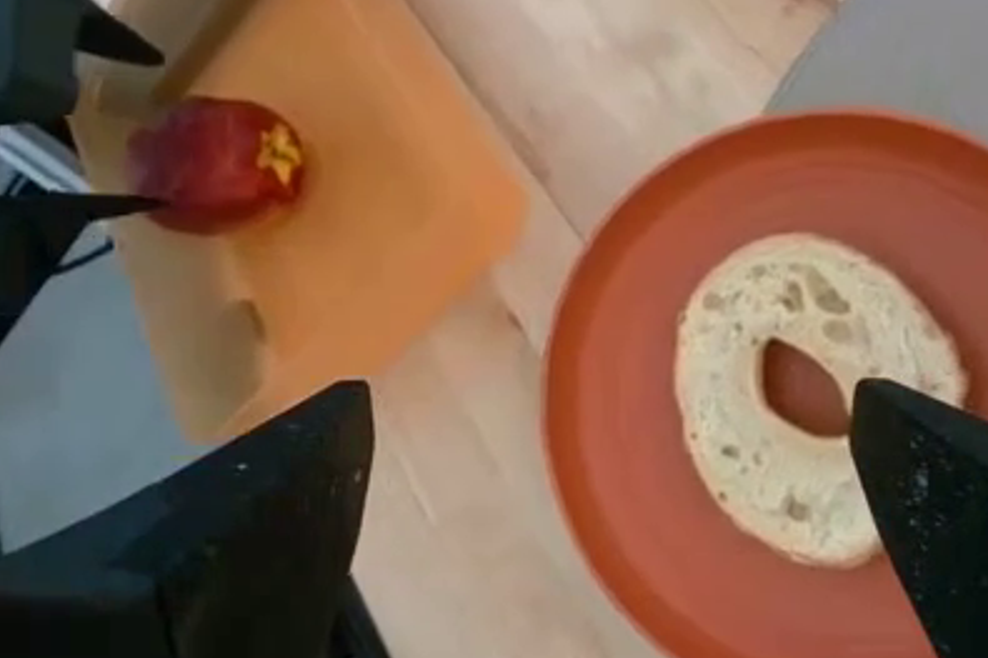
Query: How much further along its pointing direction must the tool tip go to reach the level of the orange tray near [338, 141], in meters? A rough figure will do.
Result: 0.33 meters
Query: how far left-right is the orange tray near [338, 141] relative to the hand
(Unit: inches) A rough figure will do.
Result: 5 inches left
